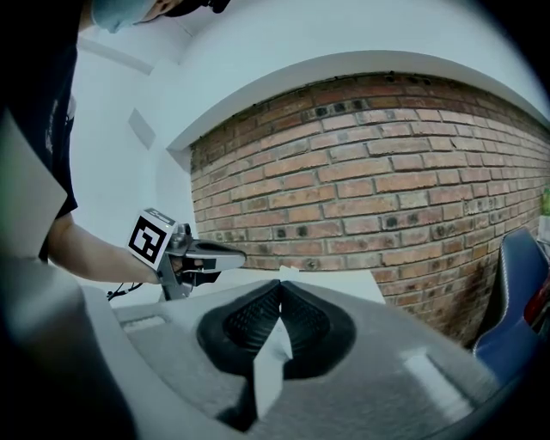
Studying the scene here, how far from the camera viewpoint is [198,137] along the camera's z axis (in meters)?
0.553

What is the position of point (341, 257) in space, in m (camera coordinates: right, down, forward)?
(0.219, 0.135, 0.400)

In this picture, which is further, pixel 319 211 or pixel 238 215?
pixel 238 215

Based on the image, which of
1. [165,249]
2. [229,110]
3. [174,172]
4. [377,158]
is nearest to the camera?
[165,249]

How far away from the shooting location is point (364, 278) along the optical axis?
328 mm

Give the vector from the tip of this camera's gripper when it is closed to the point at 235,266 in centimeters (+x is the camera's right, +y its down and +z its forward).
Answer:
(-6.4, 3.2, 10.2)

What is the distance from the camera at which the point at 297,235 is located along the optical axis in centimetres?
45.3

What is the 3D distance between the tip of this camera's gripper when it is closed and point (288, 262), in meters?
0.390

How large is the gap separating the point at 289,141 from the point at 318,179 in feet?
0.596

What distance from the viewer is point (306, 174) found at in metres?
0.426

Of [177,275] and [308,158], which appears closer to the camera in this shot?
[177,275]

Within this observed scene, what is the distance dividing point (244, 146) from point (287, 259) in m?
0.501

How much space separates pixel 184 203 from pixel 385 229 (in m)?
0.920

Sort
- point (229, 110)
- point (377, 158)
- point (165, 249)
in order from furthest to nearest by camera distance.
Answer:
point (229, 110), point (377, 158), point (165, 249)

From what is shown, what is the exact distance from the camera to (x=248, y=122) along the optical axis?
49.7cm

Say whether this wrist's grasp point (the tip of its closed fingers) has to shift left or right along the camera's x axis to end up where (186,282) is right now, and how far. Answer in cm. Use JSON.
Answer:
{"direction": "left", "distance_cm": 14.5}

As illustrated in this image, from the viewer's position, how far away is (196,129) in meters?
0.486

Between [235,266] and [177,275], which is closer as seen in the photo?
[177,275]

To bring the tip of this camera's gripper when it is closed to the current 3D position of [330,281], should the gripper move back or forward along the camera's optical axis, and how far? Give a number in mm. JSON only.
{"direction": "forward", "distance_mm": 252}

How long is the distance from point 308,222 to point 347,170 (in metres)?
0.214

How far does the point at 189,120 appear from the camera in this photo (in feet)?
1.419

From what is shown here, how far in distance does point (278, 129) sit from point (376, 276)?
64.6 centimetres

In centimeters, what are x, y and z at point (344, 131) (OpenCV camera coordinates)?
(22.9, -28.9, 36.3)

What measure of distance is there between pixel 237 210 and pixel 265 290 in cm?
49.5

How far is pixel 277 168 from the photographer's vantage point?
0.465 m

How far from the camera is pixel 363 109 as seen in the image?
324 millimetres

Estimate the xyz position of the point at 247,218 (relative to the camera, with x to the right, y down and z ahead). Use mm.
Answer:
(-118, 5, 530)
